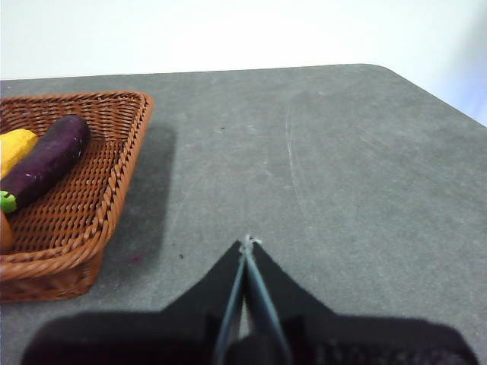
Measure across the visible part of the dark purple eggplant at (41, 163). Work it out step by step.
True size ≈ 3.7 cm
Edge pixels: (29, 152), (59, 179)
Size in the image = √((59 - 29)² + (179 - 152)²) = 40 px
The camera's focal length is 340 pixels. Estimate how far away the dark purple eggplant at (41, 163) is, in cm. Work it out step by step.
Depth = focal length × true size / size in the image = 340 × 3.7 / 40 = 31.4 cm
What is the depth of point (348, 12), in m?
0.683
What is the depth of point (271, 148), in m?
0.443
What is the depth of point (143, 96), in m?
0.413
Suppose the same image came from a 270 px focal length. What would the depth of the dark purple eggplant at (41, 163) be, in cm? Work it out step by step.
Depth = focal length × true size / size in the image = 270 × 3.7 / 40 = 25.0 cm
